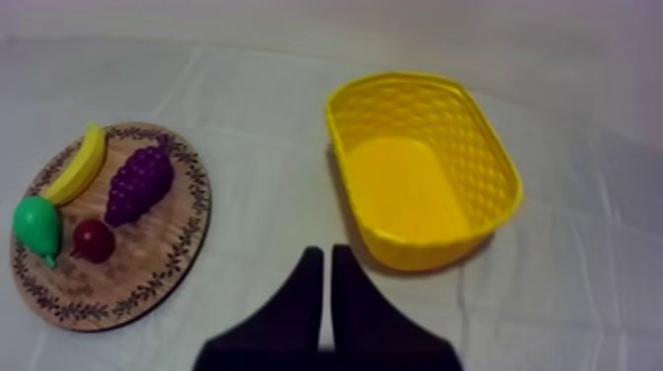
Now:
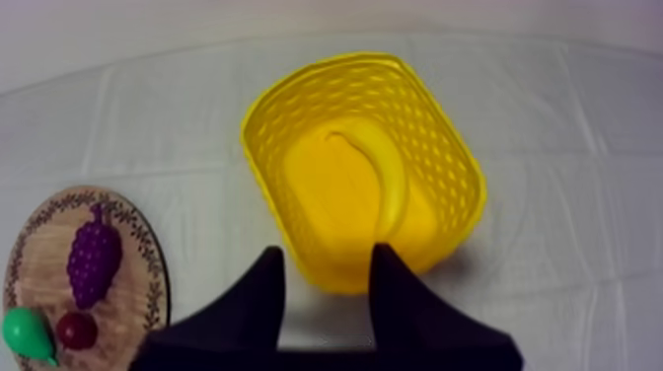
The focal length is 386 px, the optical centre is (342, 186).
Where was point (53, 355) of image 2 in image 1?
[55, 255]
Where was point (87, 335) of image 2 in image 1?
[103, 246]
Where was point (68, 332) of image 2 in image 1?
[86, 235]
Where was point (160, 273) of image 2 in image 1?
[204, 212]
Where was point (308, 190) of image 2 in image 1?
[361, 183]
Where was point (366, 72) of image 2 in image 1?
[432, 95]
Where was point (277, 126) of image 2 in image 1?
[353, 118]
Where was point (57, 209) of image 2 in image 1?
[117, 136]
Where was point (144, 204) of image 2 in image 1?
[206, 155]
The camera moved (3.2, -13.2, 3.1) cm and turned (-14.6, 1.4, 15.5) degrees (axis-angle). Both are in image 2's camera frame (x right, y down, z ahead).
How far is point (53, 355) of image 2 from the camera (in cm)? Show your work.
In image 1: (55, 255)
Lens distortion: too large to triangulate
Depth by eye ≈ 36.5 cm
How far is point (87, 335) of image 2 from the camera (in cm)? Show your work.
In image 1: (103, 246)
Lens distortion: too large to triangulate
Depth by eye ≈ 35.9 cm
